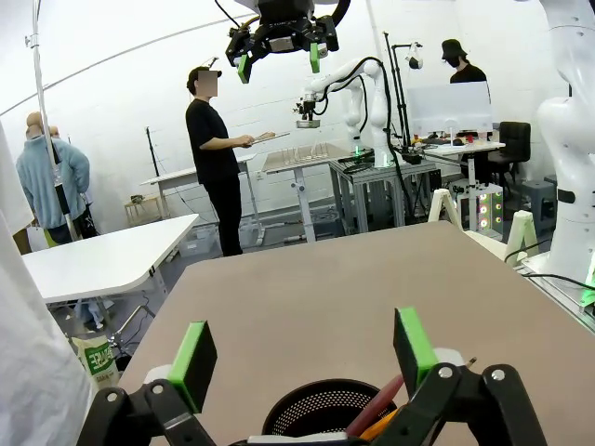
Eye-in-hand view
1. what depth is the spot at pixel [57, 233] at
Roughly 224.1 cm from the viewpoint.
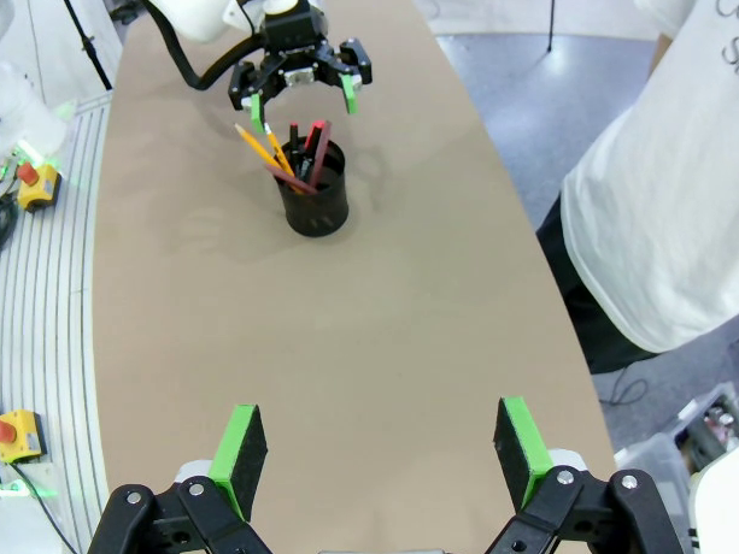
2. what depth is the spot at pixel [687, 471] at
Roughly 107.3 cm from the viewpoint.
